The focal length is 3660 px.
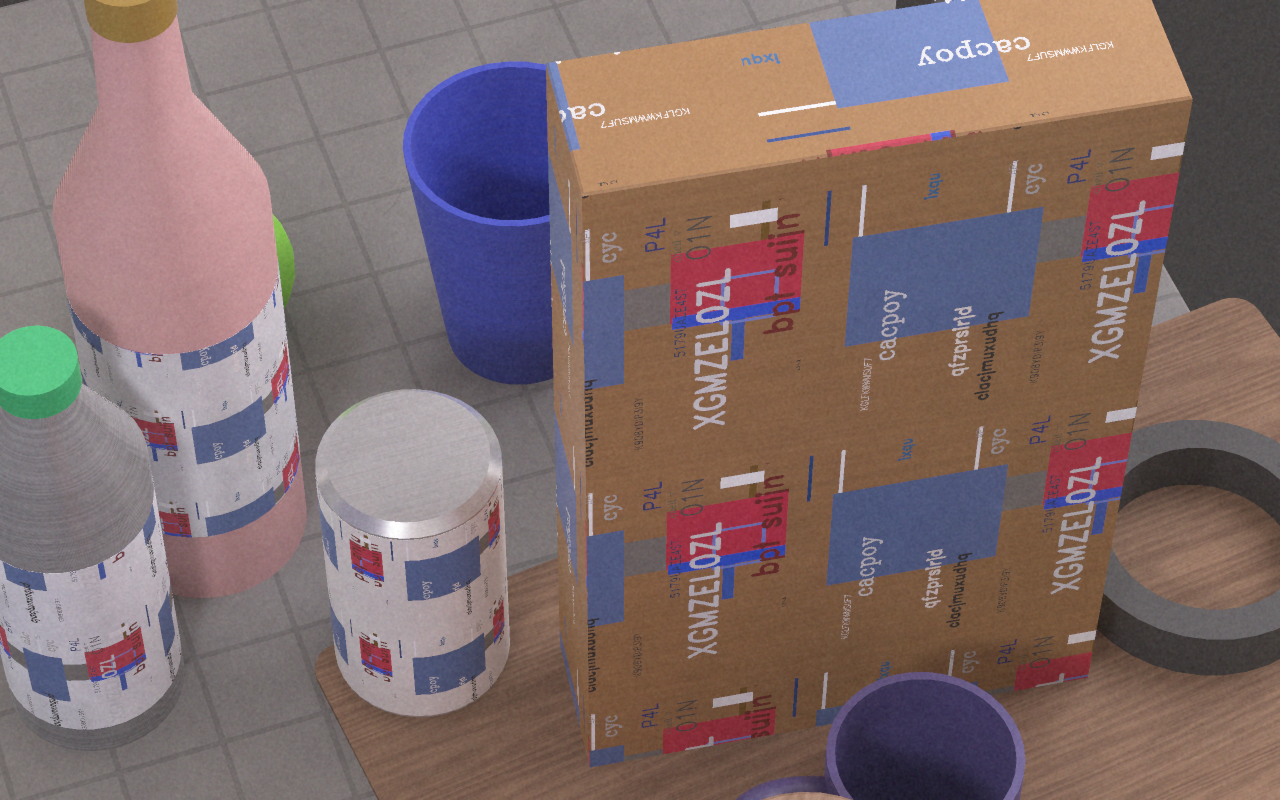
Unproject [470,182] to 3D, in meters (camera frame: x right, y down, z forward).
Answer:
(-0.067, -0.087, 1.455)

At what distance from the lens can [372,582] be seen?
4.256 feet

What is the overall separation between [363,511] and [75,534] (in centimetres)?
9.9

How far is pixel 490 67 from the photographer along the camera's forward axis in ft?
4.660

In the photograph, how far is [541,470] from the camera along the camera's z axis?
1441mm

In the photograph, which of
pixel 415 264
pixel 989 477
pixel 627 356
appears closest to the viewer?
pixel 627 356

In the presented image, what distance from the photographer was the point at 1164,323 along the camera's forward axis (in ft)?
4.869

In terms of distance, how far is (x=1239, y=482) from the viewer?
1425mm

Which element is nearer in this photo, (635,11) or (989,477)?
(989,477)

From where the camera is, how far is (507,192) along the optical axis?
4.812 feet

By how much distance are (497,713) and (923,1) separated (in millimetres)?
310

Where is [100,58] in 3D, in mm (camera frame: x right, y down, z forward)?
(-178, -113, 1206)

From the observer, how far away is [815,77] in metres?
1.128

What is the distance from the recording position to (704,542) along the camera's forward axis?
49.38 inches

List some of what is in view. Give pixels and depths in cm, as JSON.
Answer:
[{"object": "box", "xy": [848, 355], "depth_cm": 118.8}]

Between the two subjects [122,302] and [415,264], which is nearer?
[122,302]

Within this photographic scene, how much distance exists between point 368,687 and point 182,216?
0.688ft

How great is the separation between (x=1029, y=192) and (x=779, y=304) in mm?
87
